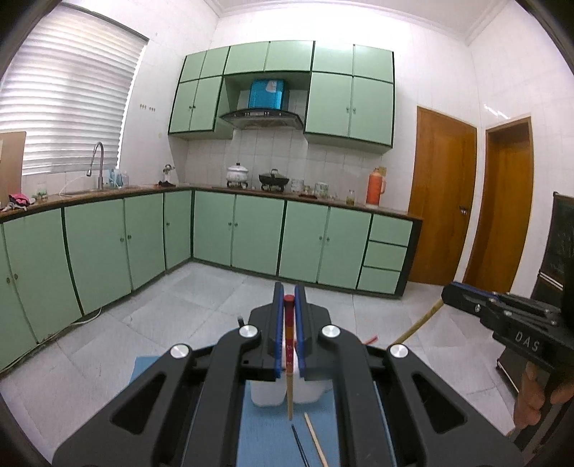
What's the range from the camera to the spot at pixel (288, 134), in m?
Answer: Around 2.229 m
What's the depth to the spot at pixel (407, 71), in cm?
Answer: Around 176.2 cm
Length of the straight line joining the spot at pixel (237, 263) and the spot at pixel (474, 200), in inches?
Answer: Around 110.1 in
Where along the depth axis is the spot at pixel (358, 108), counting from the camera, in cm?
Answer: Around 162.5 cm
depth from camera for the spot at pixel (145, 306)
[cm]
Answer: Around 125.8 cm
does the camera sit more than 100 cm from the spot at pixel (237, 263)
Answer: Yes
